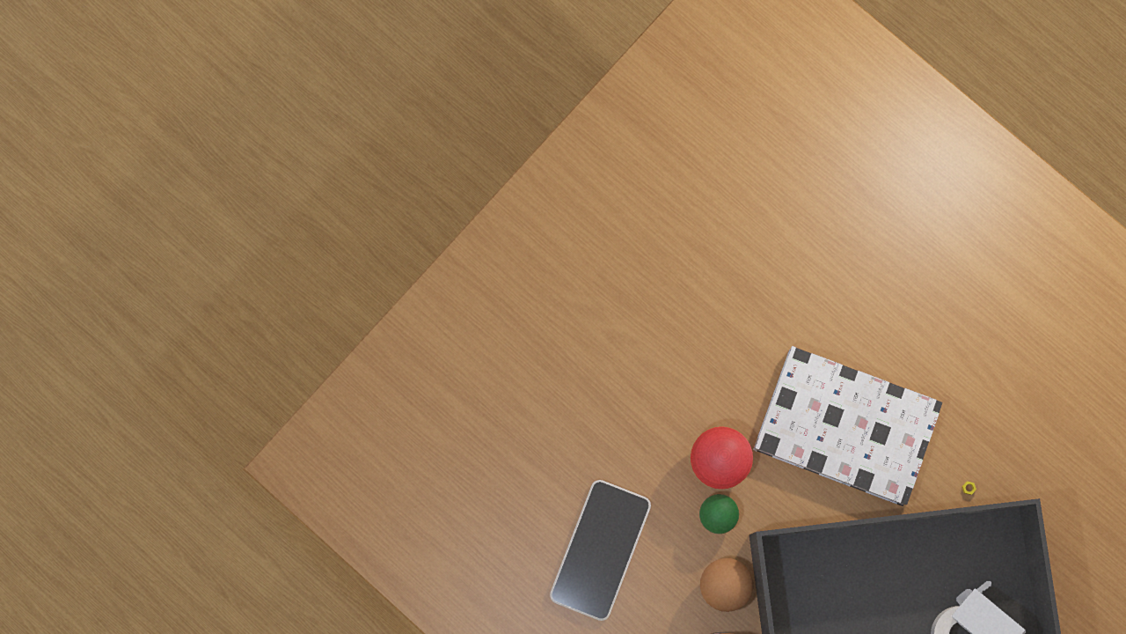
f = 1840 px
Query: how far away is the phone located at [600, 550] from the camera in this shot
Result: 1.98 m
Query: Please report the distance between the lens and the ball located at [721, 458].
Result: 1.94 m
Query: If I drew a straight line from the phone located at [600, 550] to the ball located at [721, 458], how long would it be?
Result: 0.17 m
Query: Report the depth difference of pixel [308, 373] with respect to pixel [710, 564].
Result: 0.73 m
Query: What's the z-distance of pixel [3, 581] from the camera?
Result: 2.64 m
